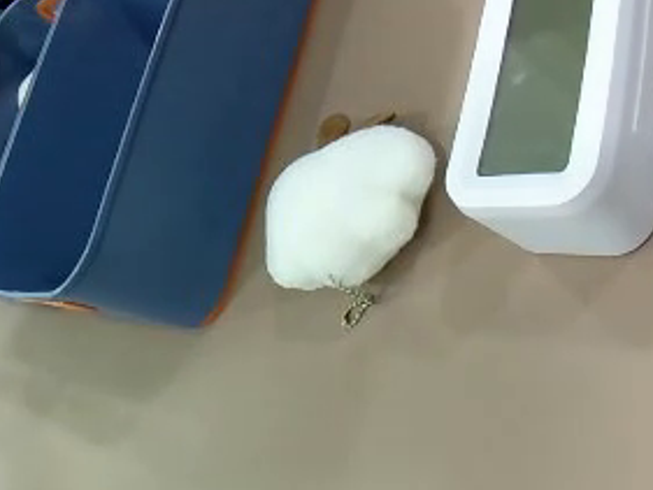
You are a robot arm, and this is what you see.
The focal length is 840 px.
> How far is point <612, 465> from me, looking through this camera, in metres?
Maybe 0.279 metres.
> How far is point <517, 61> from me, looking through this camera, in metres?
Maybe 0.318 metres.
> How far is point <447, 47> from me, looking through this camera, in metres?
Maybe 0.421 metres.
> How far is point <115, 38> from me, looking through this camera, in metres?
Maybe 0.633 metres.
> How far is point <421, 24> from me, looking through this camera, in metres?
Maybe 0.443 metres.
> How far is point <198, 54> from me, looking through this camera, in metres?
Maybe 0.462 metres.
